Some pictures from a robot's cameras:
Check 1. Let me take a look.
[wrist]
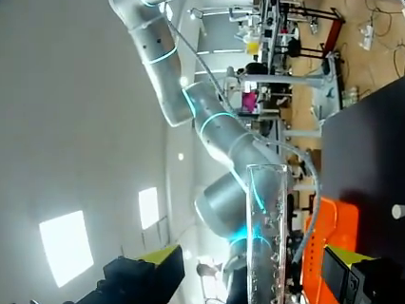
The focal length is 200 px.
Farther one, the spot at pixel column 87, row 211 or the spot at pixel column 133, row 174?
The spot at pixel column 133, row 174 is further away.

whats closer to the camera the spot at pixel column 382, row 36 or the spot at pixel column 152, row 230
I'd say the spot at pixel column 382, row 36.

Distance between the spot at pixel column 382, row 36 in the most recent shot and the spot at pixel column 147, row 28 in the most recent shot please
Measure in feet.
It comes to 5.1 feet.

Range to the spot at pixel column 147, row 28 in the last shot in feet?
The depth is 1.3 feet.

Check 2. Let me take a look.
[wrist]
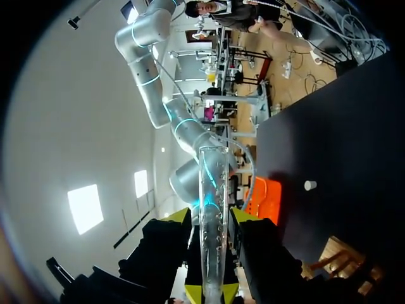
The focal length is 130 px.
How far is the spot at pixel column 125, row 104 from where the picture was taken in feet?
About 7.2 feet.

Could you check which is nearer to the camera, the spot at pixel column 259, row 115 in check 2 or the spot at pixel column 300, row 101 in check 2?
The spot at pixel column 300, row 101 in check 2, it seems.

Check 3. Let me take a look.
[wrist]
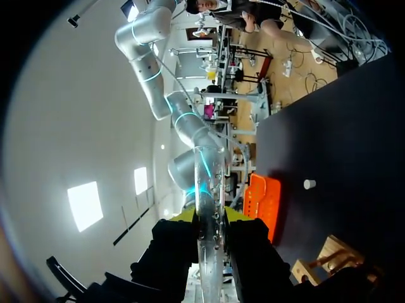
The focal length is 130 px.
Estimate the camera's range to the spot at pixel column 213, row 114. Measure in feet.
I'd estimate 16.7 feet.

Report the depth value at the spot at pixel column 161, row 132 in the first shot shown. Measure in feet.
12.9 feet from the camera.

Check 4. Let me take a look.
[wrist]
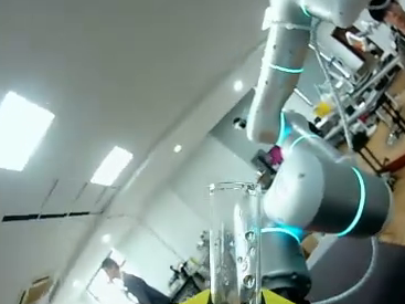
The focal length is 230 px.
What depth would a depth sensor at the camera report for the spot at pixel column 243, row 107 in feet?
I'd estimate 18.8 feet.

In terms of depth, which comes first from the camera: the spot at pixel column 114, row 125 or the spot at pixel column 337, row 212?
The spot at pixel column 337, row 212 is nearer the lens.

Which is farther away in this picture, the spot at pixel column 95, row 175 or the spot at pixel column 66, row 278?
That would be the spot at pixel column 66, row 278.

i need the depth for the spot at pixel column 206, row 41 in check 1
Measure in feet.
Maybe 17.7 feet.

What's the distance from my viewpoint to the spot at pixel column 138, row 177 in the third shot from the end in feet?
It's roughly 9.2 feet from the lens.

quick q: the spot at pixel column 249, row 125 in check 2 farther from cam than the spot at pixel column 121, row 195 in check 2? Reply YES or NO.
YES

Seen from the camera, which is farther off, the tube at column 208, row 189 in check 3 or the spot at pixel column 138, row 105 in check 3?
The spot at pixel column 138, row 105 in check 3 is the more distant one.

